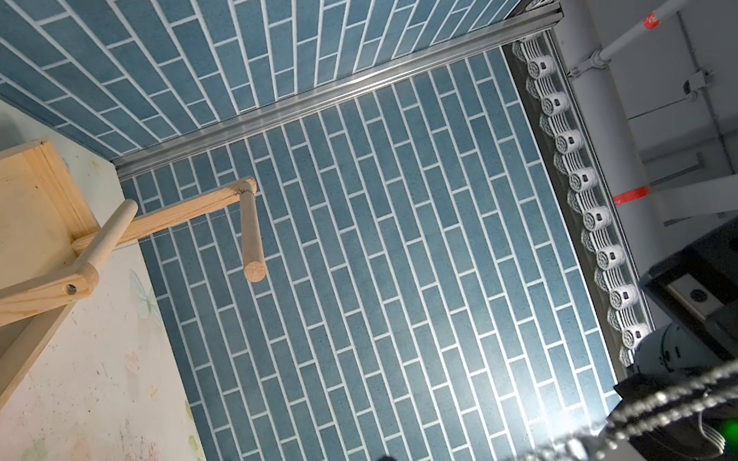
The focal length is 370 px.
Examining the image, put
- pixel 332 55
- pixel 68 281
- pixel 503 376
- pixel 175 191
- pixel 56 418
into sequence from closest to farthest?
pixel 68 281, pixel 56 418, pixel 332 55, pixel 175 191, pixel 503 376

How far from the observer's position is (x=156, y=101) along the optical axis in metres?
0.550

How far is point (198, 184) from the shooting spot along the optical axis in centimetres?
70.6

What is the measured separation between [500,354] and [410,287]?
8.71 inches

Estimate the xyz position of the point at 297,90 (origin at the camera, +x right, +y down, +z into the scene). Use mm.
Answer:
(-144, -250, 710)

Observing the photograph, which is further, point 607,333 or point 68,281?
point 607,333

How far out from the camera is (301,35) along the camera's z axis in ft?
1.843

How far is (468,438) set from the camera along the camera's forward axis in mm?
759

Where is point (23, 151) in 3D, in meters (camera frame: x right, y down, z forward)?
(-0.359, -0.079, 0.332)

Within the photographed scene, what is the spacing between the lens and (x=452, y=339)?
0.766 m

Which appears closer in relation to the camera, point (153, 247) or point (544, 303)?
point (153, 247)

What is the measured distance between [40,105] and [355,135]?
1.715 ft

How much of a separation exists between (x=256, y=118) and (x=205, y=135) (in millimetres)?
105

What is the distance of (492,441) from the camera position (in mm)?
765

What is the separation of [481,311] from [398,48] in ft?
1.667

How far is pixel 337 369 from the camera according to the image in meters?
0.728

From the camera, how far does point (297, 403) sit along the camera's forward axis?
28.05 inches

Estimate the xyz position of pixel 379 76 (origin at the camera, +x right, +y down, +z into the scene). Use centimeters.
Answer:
(1.3, -28.4, 76.3)

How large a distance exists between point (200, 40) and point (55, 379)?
1.382 ft

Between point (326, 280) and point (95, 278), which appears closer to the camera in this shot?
point (95, 278)

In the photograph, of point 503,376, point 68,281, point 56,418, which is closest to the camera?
point 68,281

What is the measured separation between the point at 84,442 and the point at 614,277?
0.914m

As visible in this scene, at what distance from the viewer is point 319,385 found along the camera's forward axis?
2.364ft
